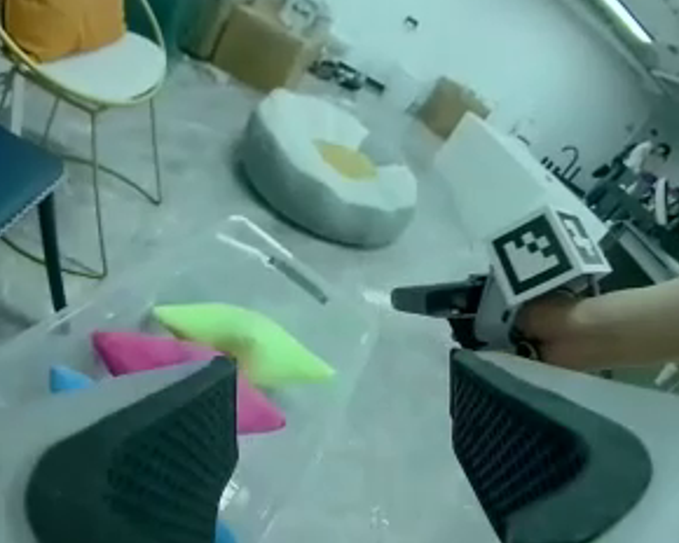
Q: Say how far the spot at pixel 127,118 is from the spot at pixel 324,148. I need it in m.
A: roughly 0.87 meters
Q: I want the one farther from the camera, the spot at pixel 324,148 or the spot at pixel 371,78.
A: The more distant is the spot at pixel 371,78.
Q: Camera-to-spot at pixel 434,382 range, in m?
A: Somewhere near 1.20 meters.
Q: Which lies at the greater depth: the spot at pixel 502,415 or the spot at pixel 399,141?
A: It's the spot at pixel 399,141.
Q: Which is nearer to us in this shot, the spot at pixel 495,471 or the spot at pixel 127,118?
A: It looks like the spot at pixel 495,471 is nearer.
